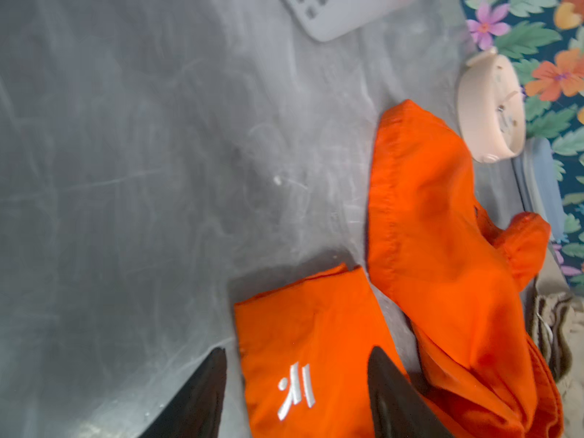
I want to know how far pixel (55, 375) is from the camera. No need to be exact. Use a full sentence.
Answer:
The estimated depth of pixel (55, 375) from the camera is 0.10 m.
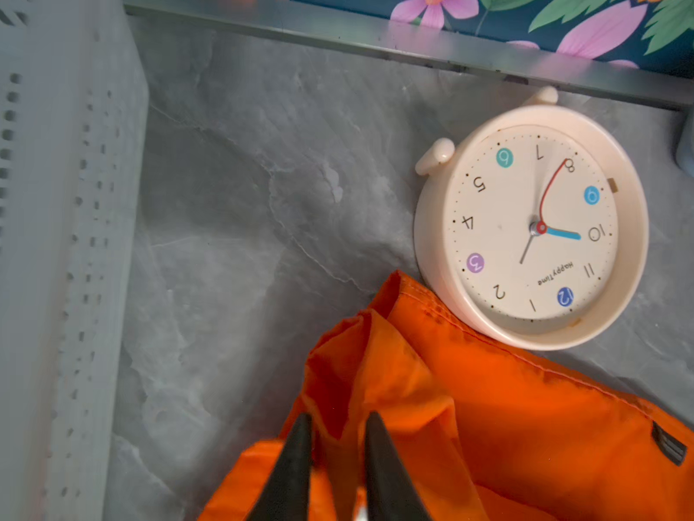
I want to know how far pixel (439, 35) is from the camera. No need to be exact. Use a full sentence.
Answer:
The estimated depth of pixel (439, 35) from the camera is 0.20 m.
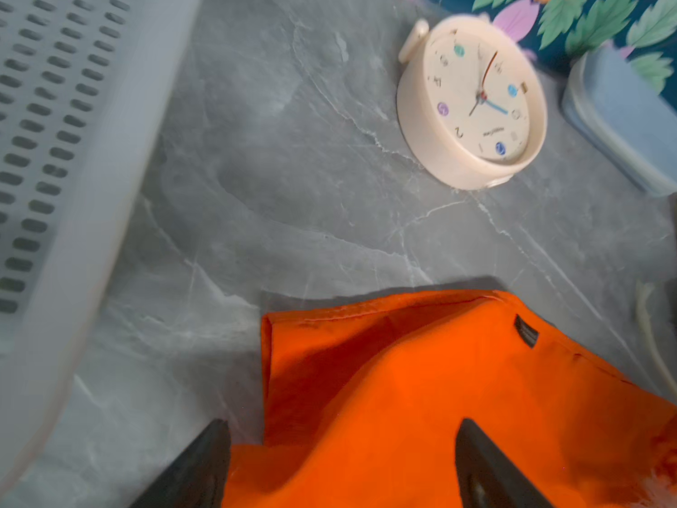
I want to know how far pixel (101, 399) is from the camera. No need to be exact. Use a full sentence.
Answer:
The estimated depth of pixel (101, 399) from the camera is 0.16 m.
